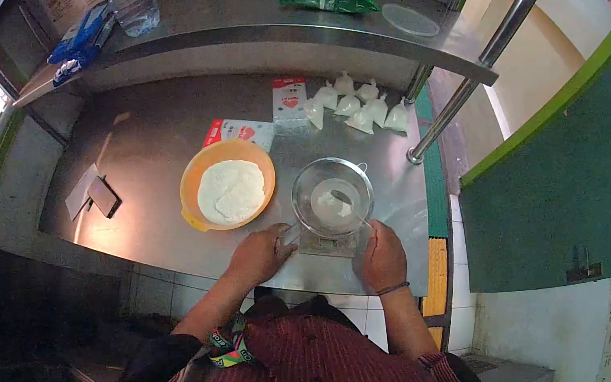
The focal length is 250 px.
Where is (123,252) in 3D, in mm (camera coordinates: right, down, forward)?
(-555, 171, 590)

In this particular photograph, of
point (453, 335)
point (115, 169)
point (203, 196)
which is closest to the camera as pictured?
point (203, 196)

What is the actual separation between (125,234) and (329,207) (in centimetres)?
60.7

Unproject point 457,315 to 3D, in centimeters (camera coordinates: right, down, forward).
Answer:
(94.4, 74.8, 118.7)

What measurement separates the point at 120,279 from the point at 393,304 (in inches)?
56.18

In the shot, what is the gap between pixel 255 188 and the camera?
0.650 meters

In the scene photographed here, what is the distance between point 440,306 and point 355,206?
1.157 m

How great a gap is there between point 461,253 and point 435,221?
0.908 feet

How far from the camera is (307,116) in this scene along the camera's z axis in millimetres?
724

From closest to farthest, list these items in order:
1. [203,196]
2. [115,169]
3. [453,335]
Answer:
[203,196]
[115,169]
[453,335]

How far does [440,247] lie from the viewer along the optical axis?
4.479 feet

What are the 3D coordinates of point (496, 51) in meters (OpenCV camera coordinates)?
(0.346, -0.270, 0.304)

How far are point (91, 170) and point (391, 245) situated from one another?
3.115 feet

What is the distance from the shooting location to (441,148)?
1634 millimetres

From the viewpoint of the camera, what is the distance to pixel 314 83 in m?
0.779

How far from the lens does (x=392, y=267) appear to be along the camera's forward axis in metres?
0.414

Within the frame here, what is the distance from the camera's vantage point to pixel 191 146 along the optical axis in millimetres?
708

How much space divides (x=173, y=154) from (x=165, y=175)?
0.231 feet

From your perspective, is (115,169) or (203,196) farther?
(115,169)

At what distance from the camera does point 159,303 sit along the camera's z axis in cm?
122.1

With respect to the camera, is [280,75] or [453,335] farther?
[453,335]

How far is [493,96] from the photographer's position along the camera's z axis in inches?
49.22
